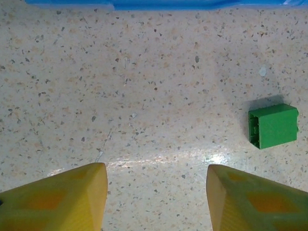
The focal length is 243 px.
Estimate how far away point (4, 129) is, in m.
0.18
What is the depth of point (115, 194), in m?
0.21
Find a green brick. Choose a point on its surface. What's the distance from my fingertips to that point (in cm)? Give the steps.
Where the fingertips would meet: at (156, 177), depth ≈ 9.3 cm
Green brick: at (273, 125), depth ≈ 20.9 cm
Forward = object depth - fingertip depth = 20.9 - 9.3 = 11.6 cm
Right of the fingertips ≈ 10.3 cm
Down from the fingertips ≈ -0.2 cm
Straight-line distance = sqrt(forward^2 + right^2 + down^2) = sqrt(11.6^2 + 10.3^2 + (-0.2)^2) = 15.5 cm
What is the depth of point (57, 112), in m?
0.18
